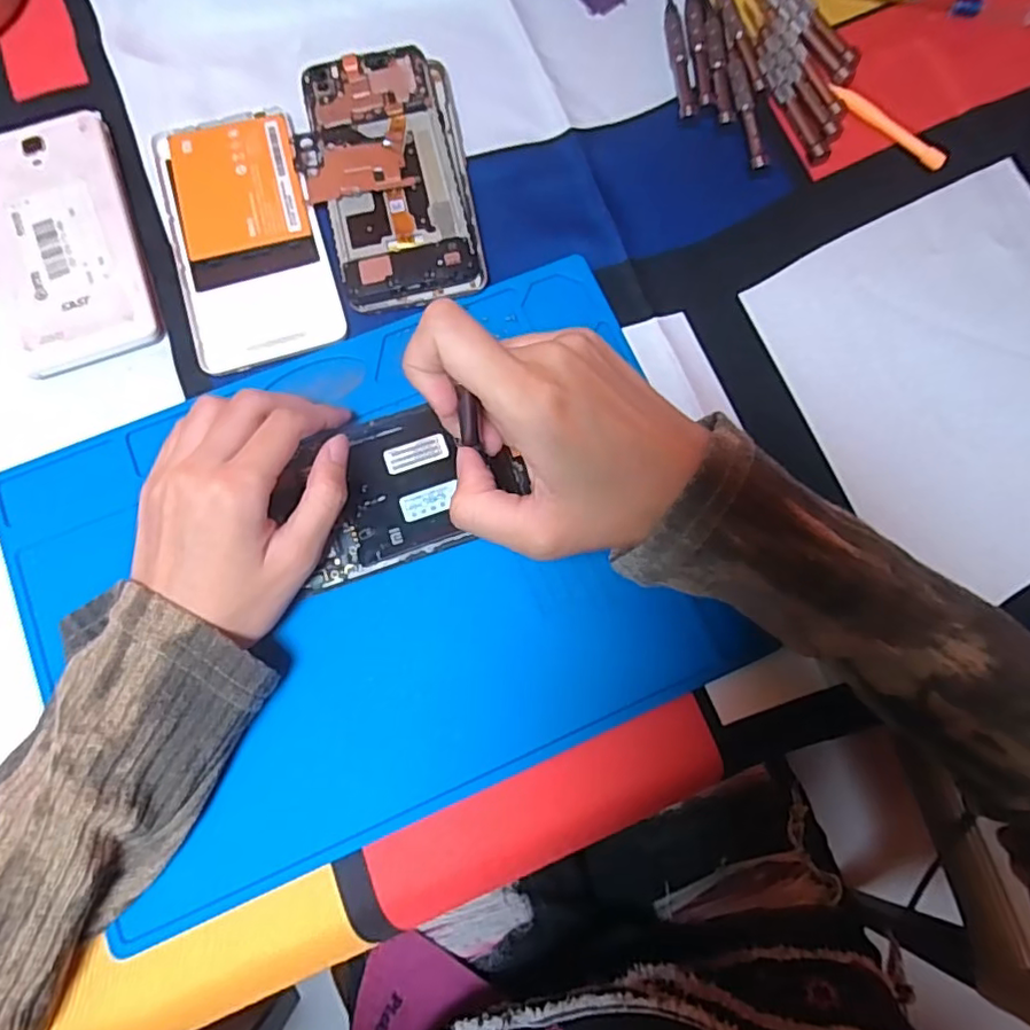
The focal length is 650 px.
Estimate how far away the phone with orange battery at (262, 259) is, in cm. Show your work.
Edge pixels: (217, 120), (277, 360)
Actual size across the line of sight ≈ 13.2 cm
Size in pixels = √((277 − 217)² + (360 − 120)²) = 247 px
Depth = focal length × actual size / size in pixels = 650 × 13.2 / 247 = 34.7 cm
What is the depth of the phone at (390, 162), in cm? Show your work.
Edge pixels: (360, 53), (412, 306)
Actual size across the line of sight ≈ 14.0 cm
Size in pixels = √((412 − 360)² + (306 − 53)²) = 258 px
Depth = focal length × actual size / size in pixels = 650 × 14.0 / 258 = 35.3 cm
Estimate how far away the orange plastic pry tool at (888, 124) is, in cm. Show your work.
Edge pixels: (829, 86), (943, 166)
Actual size across the line of sight ≈ 8.0 cm
Size in pixels = √((943 − 829)² + (166 − 86)²) = 139 px
Depth = focal length × actual size / size in pixels = 650 × 8.0 / 139 = 37.4 cm
